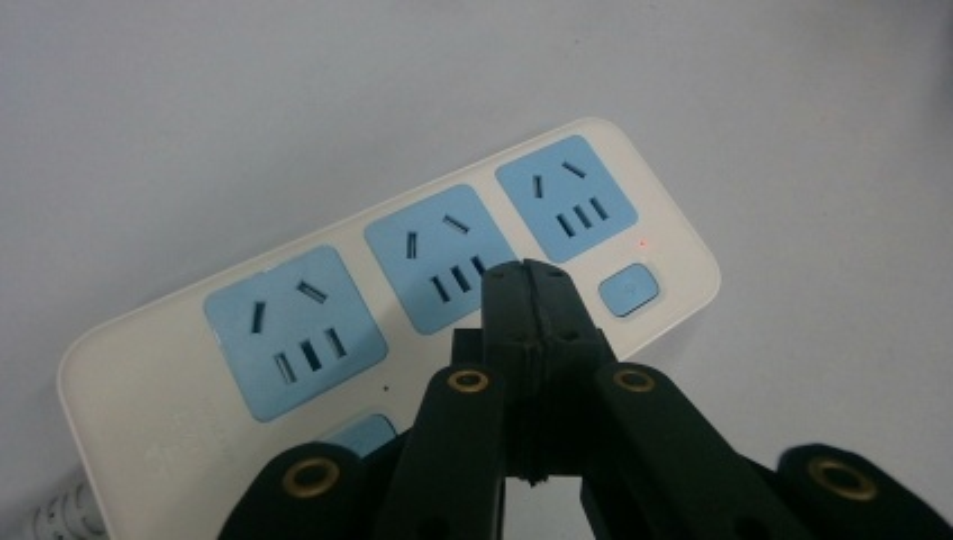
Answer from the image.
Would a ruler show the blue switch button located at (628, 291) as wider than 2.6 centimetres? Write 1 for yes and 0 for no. 0
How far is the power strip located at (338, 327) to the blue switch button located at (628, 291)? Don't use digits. eight centimetres
